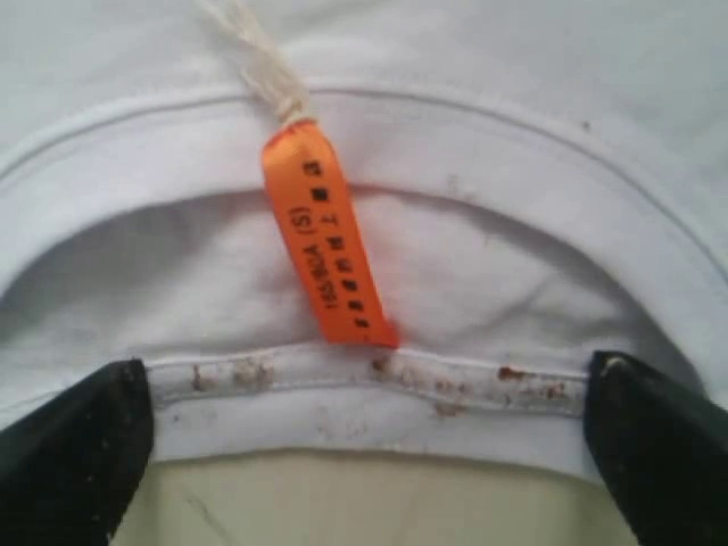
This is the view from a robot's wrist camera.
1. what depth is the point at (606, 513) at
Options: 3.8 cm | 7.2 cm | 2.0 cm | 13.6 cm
13.6 cm
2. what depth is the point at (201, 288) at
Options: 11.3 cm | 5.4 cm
11.3 cm
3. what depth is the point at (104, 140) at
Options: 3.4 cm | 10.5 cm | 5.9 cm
10.5 cm
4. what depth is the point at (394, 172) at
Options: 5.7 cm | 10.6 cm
10.6 cm
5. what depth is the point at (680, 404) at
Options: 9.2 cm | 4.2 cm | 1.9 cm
9.2 cm
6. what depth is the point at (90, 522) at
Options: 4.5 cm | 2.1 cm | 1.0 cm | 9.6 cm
9.6 cm
